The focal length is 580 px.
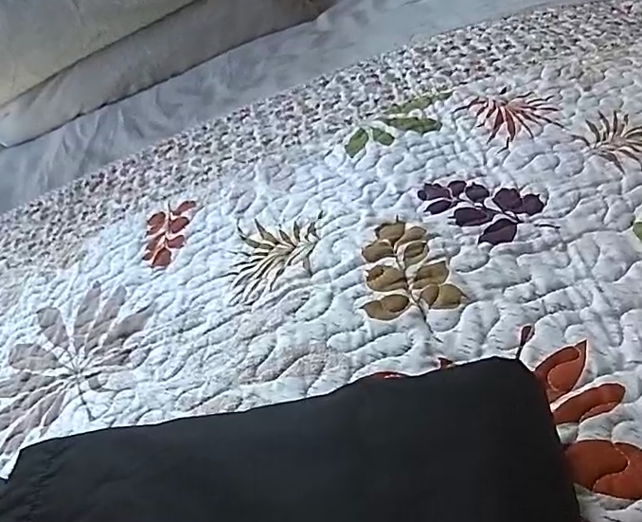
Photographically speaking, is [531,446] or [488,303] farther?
[488,303]

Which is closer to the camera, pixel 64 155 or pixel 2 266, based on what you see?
pixel 2 266

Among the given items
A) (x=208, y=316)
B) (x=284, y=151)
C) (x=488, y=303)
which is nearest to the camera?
(x=488, y=303)

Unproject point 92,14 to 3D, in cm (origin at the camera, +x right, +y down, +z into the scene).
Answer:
(-34.7, -40.9, 82.0)

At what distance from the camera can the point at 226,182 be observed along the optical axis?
1.812ft

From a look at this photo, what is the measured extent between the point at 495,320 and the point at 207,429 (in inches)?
6.35

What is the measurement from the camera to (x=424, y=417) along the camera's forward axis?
213mm

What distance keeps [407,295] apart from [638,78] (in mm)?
333

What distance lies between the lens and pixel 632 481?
206 mm

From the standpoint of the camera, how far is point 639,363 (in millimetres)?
249

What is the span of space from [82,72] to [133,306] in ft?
2.052

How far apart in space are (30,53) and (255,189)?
1.939 feet

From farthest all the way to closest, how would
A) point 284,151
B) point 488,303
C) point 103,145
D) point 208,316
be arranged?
point 103,145, point 284,151, point 208,316, point 488,303

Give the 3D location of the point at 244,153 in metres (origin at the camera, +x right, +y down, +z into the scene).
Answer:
(-0.078, -0.114, 0.602)

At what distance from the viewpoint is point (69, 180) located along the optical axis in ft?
2.454

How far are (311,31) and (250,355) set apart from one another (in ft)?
2.207

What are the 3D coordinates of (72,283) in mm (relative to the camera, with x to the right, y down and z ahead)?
(-239, 15, 526)

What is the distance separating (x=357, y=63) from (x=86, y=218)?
0.373 meters

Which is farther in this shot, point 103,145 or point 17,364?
point 103,145

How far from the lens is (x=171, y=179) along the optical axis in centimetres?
62.2

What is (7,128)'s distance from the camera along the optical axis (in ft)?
3.151

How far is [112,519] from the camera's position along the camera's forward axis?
0.209 meters

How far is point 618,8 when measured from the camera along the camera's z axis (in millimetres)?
623
